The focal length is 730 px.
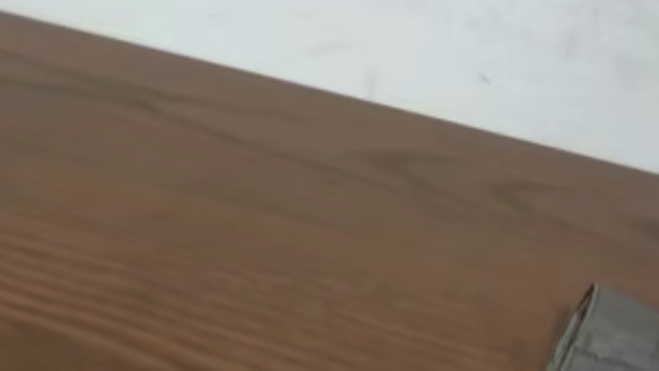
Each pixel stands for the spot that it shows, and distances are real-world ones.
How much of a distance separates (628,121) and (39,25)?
19.21 inches

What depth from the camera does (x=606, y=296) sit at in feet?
1.39

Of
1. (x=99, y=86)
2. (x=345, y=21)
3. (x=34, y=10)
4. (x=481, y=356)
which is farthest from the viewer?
(x=34, y=10)

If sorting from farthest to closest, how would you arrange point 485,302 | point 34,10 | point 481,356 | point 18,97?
point 34,10 > point 18,97 > point 485,302 > point 481,356

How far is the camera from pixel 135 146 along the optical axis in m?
0.48

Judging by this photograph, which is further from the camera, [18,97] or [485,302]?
[18,97]

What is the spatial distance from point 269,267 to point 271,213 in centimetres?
5.2

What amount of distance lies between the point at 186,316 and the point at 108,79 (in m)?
0.27

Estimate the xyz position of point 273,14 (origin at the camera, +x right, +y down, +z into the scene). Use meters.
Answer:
(-0.043, -0.134, 0.588)

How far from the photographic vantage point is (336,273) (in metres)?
0.40

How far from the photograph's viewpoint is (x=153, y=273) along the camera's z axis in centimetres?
36.9

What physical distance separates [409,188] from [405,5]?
15.7 cm

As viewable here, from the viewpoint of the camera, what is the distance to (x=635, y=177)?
578 mm

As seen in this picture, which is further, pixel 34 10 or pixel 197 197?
pixel 34 10

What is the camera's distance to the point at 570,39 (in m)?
0.56

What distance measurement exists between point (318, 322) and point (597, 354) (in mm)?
151

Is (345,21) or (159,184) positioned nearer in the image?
(159,184)

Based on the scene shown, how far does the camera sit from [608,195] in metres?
0.54

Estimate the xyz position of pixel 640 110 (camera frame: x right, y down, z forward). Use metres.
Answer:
(0.246, -0.059, 0.570)

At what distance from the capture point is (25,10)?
2.049ft

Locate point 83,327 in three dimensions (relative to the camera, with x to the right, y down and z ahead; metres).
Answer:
(-0.111, 0.064, 0.328)

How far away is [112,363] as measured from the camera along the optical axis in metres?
0.31

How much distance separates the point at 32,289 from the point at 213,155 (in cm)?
17.1
